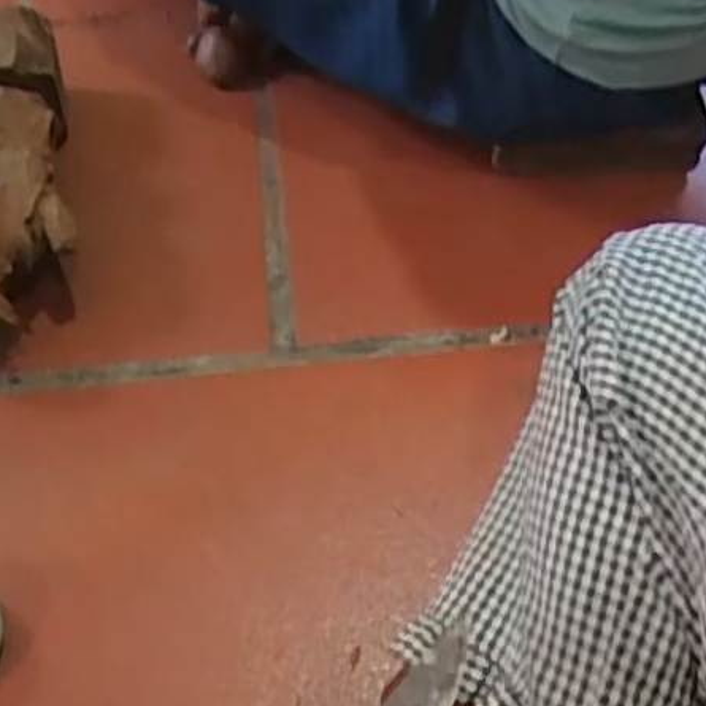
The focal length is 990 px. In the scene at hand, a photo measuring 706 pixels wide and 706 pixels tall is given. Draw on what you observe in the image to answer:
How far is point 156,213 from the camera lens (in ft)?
2.93

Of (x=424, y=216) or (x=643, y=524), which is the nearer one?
(x=643, y=524)

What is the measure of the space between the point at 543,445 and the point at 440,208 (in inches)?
14.20

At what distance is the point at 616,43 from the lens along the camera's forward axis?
0.70 metres

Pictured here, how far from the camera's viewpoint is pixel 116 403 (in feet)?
2.37

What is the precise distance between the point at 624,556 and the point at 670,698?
0.07 metres

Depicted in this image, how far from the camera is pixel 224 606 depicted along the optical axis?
2.040 ft

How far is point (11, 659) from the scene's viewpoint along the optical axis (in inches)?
23.58

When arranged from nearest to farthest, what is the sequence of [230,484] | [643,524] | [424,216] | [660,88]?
[643,524], [230,484], [660,88], [424,216]

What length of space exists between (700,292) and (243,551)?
1.062ft

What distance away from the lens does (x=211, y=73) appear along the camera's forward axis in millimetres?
962

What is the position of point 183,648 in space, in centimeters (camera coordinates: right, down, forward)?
(-10.3, 17.9, 60.5)

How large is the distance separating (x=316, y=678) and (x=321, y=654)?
0.01 m

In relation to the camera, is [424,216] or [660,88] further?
[424,216]

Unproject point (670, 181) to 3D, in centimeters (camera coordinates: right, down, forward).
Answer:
(27.9, -15.1, 87.6)

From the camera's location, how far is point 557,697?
487 millimetres

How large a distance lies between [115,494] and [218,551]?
8.4 cm

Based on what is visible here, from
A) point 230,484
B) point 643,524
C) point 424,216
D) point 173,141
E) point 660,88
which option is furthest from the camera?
point 173,141

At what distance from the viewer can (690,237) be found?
0.54 metres

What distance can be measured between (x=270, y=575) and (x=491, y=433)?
0.614 ft

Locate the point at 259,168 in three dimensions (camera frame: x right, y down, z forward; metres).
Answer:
(-0.086, -0.168, 0.896)

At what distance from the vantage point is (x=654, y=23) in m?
0.69
